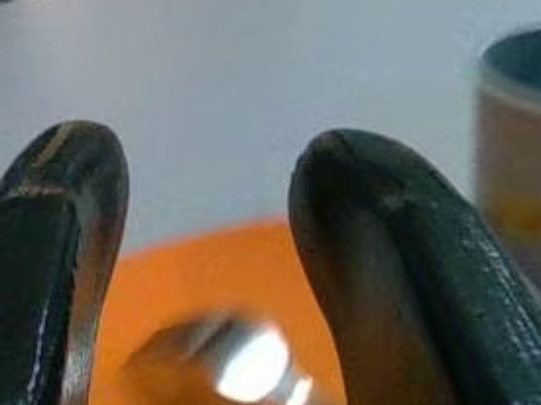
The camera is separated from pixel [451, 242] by 0.074 meters.
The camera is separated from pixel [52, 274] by 0.066 meters.
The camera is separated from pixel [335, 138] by 0.100 meters.
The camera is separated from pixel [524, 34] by 0.326 meters.
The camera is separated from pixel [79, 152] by 0.089 meters.
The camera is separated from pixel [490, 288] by 0.070 meters.
